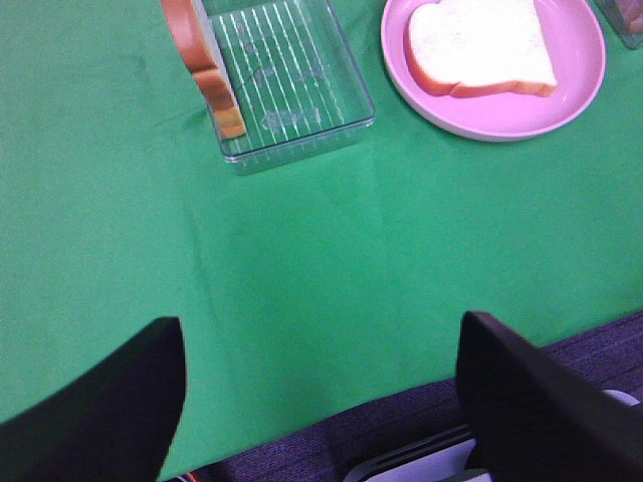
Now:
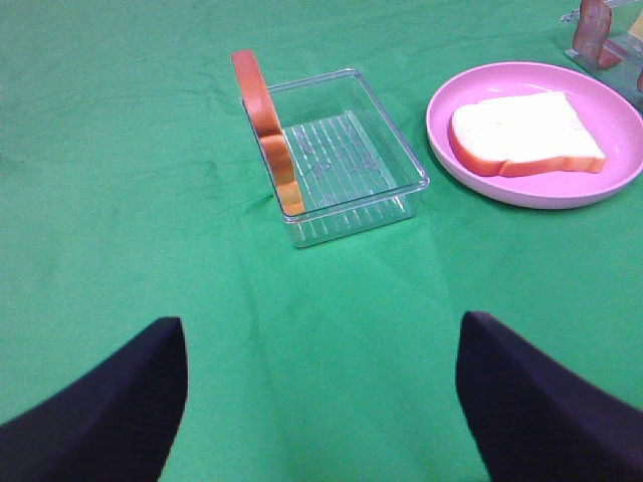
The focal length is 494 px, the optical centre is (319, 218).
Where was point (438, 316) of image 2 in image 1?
[372, 251]
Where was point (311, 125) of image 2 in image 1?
[253, 11]
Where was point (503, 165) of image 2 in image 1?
[455, 87]
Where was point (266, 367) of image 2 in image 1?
[210, 300]
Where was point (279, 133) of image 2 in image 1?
[214, 67]
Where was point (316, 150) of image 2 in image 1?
[259, 48]
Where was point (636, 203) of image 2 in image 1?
[574, 133]
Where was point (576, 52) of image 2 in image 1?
out of view
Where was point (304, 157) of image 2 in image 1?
[245, 58]
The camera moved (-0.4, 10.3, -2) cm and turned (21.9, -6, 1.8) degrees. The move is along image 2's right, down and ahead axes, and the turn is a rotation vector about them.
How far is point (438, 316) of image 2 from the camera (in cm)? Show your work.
Same point in image 1: (372, 251)
Lens distortion: small
Without the rotation = (372, 251) rotated by (-21.9, 6, -1.8) degrees = (439, 456)
Shift in y = 456 − 316 = 140 px
Pixels from centre = 456 − 218 = 238 px
Depth = (focal length × move down − pixels from centre × move ahead) ÷ shift = (494 × 10.3 − 238 × (-2)) ÷ 140 = (5088.2 − (-476)) ÷ 140 = 5564.2 ÷ 140 = 39.7 cm
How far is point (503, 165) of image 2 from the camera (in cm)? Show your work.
Same point in image 1: (455, 87)
Lens distortion: small
Without the rotation = (455, 87) rotated by (-21.9, 6, -1.8) degrees = (507, 273)
Shift in y = 273 − 165 = 108 px
Pixels from centre = 273 − 218 = 55 px
Depth = (focal length × move down − pixels from centre × move ahead) ÷ shift = (494 × 10.3 − 55 × (-2)) ÷ 108 = (5088.2 − (-110)) ÷ 108 = 5198.2 ÷ 108 = 48.1 cm
